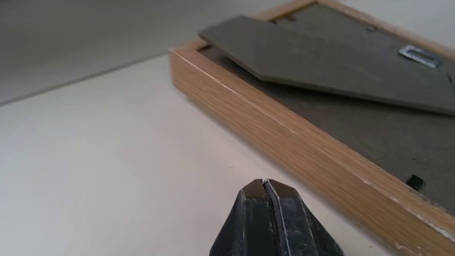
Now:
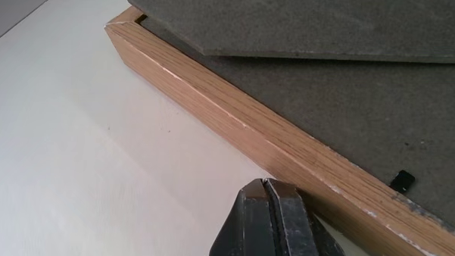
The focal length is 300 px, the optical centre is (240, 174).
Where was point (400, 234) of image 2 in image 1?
moved
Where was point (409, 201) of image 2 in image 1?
moved
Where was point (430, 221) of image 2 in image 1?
moved
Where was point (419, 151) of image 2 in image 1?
moved
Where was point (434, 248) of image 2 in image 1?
moved
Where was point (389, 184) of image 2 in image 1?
moved
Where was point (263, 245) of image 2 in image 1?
on the gripper
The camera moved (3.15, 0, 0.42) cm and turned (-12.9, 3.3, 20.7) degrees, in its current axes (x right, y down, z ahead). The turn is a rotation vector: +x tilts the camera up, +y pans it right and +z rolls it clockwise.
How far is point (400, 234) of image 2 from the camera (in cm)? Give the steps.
Match in image 1: it moved, so can't triangulate
Estimated depth ≈ 7.3 cm
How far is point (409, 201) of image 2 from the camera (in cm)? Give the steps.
Match in image 1: it moved, so can't triangulate
Estimated depth ≈ 7.7 cm
